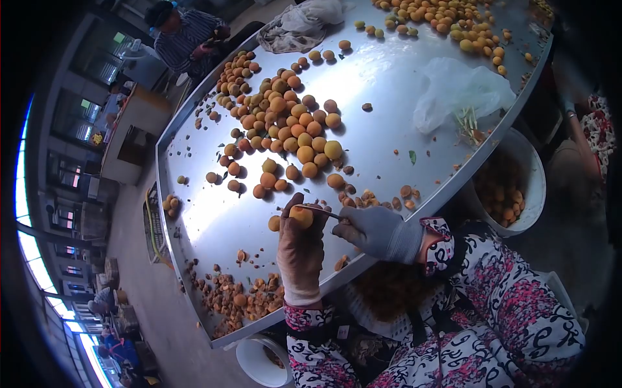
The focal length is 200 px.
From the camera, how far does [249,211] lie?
527mm

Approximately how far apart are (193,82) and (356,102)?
103.6cm

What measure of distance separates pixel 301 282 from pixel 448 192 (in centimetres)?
30.3

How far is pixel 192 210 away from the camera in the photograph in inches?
24.68

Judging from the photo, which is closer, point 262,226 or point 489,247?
point 489,247

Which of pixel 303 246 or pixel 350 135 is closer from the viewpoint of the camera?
pixel 303 246

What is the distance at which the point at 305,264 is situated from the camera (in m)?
0.288

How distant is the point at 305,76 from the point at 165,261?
131.4 cm

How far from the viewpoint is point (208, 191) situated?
24.14 inches

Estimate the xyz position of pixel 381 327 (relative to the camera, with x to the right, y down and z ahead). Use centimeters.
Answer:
(22.4, 46.8, 58.4)

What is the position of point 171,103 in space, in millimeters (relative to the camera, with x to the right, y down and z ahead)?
(-2140, -1385, 2027)

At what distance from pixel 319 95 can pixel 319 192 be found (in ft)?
0.960

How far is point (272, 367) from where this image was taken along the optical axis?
24.31 inches

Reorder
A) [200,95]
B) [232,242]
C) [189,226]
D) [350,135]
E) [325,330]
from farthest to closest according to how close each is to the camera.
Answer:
1. [200,95]
2. [189,226]
3. [232,242]
4. [350,135]
5. [325,330]

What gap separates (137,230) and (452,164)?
8.551ft

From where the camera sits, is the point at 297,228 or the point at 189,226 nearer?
the point at 297,228

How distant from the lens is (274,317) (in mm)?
394

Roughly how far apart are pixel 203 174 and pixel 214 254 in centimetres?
29.8

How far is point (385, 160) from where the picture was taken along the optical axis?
41.8 cm

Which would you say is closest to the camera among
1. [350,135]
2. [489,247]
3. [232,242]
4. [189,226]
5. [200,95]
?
[489,247]

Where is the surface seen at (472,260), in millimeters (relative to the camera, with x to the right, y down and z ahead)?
(212, 87, 206)

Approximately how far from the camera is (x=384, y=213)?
0.880 feet

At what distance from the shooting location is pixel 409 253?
0.236 metres
